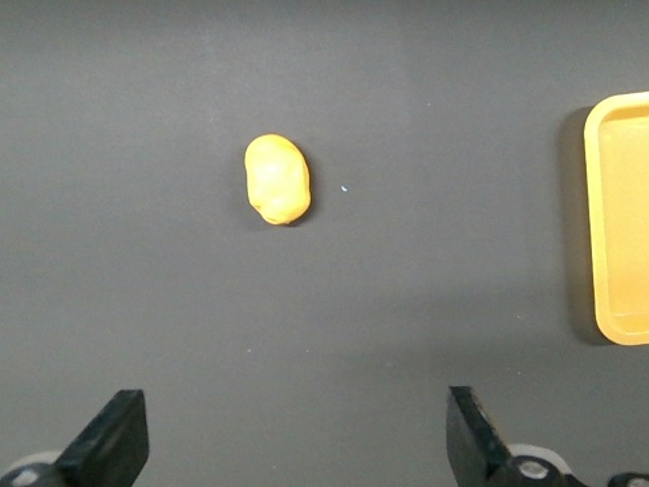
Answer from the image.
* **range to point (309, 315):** 58.7 cm
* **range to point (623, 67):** 53.3 cm
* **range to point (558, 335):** 57.5 cm
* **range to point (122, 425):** 13.6 cm
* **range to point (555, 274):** 56.6 cm
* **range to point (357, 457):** 60.6 cm
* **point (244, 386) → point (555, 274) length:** 37.4 cm
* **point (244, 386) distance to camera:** 60.2 cm
